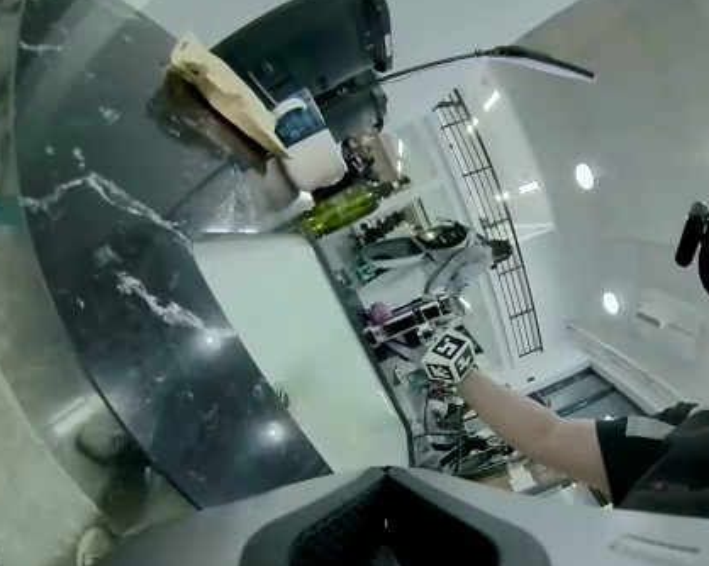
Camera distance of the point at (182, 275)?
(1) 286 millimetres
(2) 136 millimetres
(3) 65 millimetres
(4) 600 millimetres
2

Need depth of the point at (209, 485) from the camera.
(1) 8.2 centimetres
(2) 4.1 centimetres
1

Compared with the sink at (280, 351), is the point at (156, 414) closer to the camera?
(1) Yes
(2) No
1

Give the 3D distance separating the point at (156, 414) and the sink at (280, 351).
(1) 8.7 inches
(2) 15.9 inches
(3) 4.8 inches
3

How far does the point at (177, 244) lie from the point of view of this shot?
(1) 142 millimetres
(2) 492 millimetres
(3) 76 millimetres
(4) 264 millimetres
1

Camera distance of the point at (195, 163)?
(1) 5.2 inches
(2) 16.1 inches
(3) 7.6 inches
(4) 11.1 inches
3

